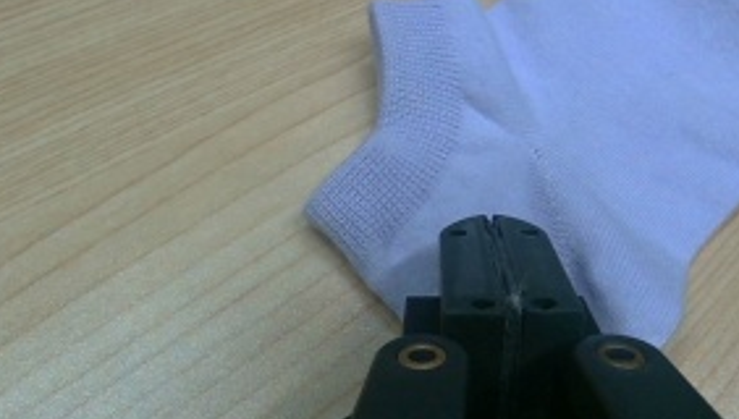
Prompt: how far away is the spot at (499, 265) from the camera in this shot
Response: 0.082 meters

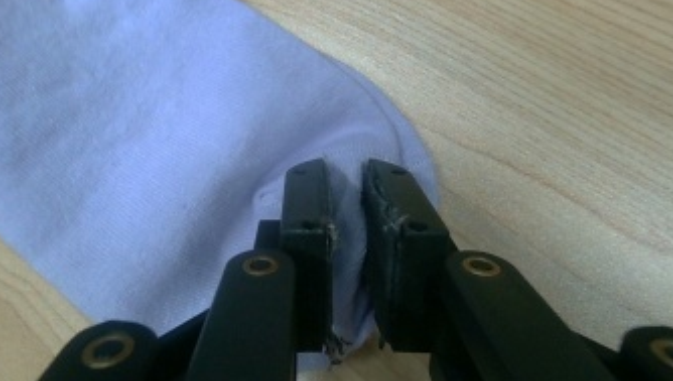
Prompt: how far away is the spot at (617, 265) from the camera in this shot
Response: 0.107 meters

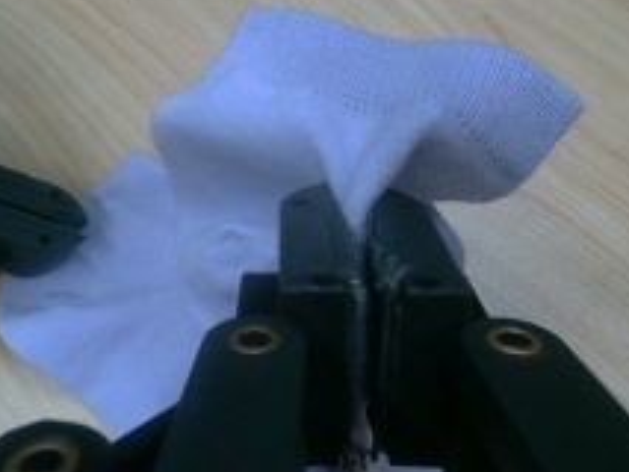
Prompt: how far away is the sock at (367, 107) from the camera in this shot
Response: 0.100 meters

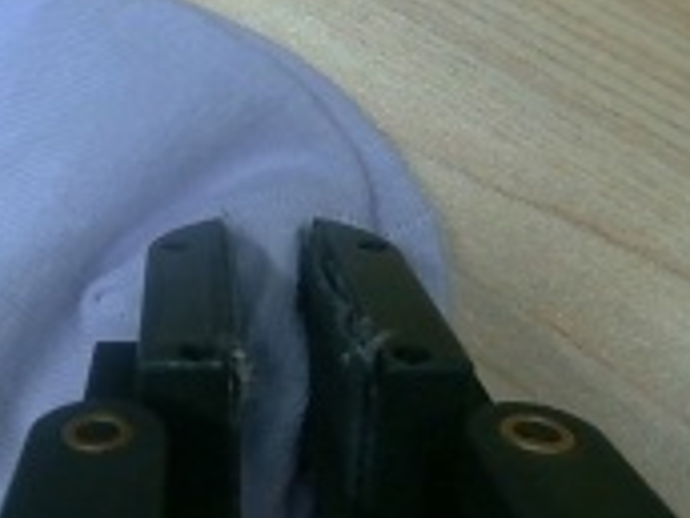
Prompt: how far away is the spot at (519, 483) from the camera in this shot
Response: 0.068 meters

